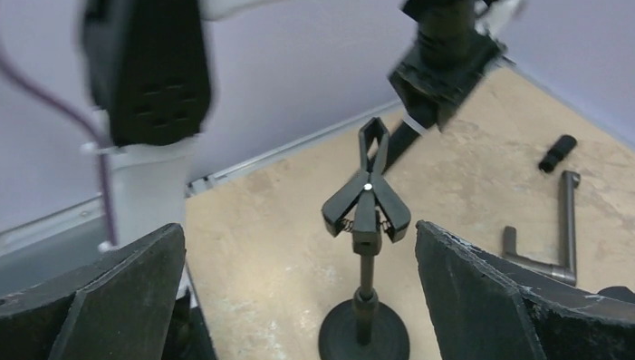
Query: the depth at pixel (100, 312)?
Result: ~3.2 in
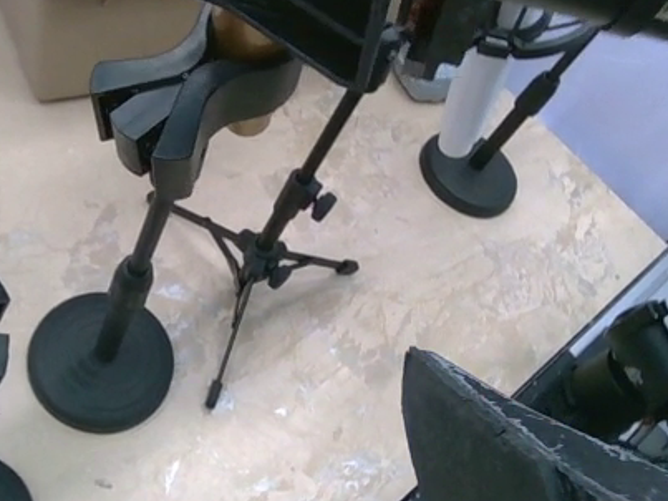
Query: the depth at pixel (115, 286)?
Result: ~16.9 in
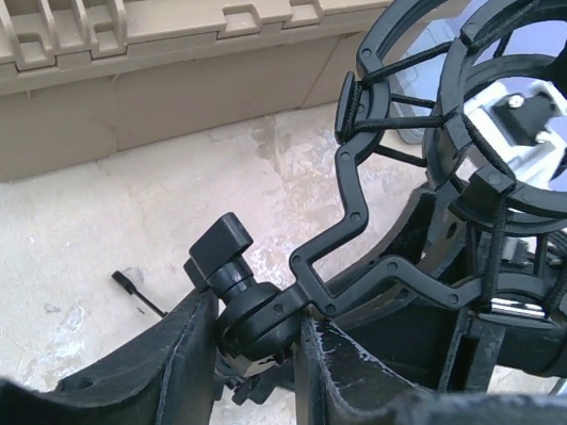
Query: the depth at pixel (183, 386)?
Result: ~3.5 in
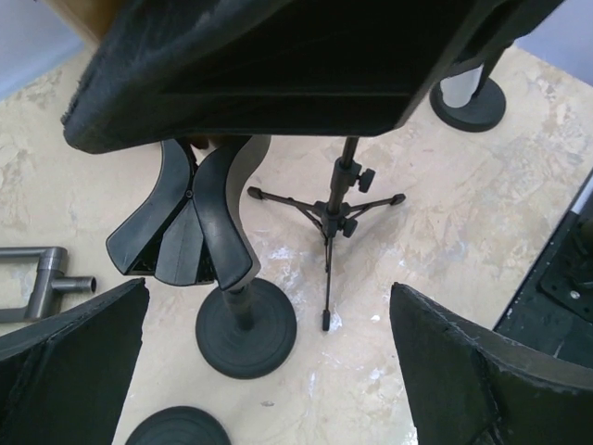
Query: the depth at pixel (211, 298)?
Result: ~17.3 in
